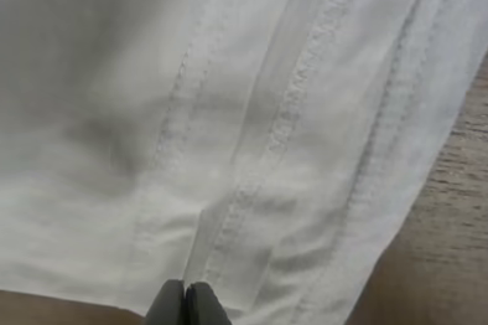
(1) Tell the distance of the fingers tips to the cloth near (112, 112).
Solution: 0.054 meters
